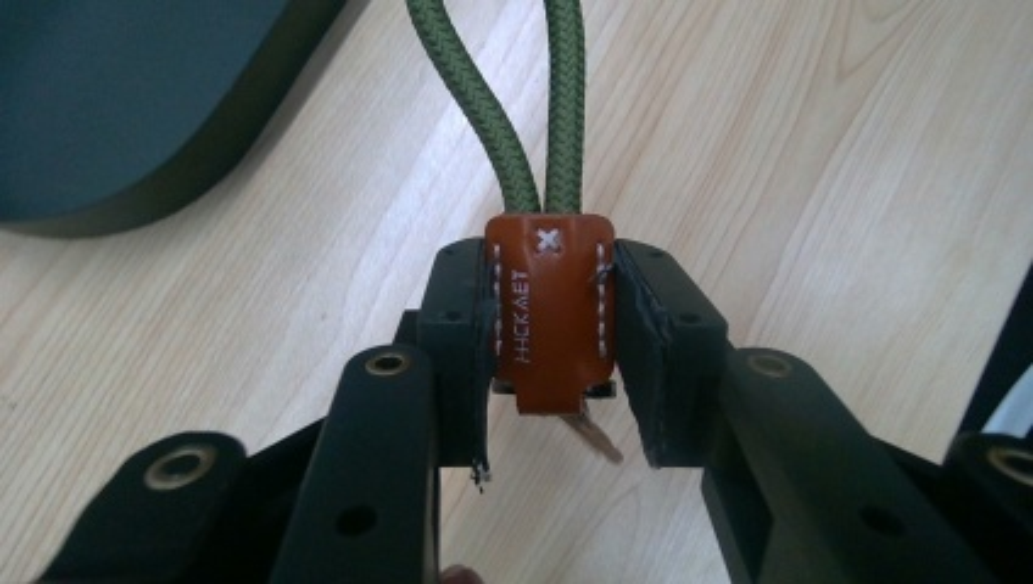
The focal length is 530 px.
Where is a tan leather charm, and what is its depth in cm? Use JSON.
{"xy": [549, 249], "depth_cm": 9.6}
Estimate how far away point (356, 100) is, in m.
0.20
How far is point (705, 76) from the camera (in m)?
0.21
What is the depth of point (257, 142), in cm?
19.8
